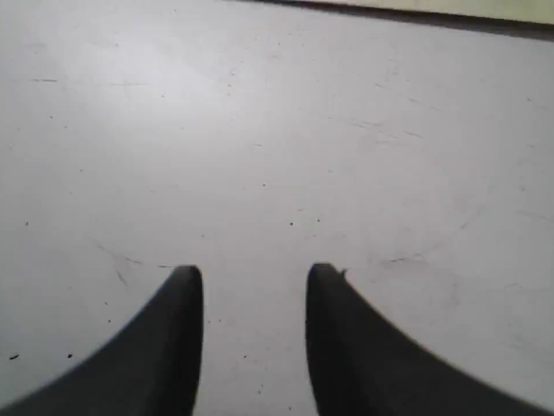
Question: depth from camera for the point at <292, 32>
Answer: Close to 232 millimeters.

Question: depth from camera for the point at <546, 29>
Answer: Close to 246 millimeters.

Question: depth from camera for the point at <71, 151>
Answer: Close to 220 millimeters.

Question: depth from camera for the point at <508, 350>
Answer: Close to 241 millimeters.

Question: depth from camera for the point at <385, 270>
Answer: Close to 235 millimeters.

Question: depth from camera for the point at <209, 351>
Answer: Close to 225 millimeters.

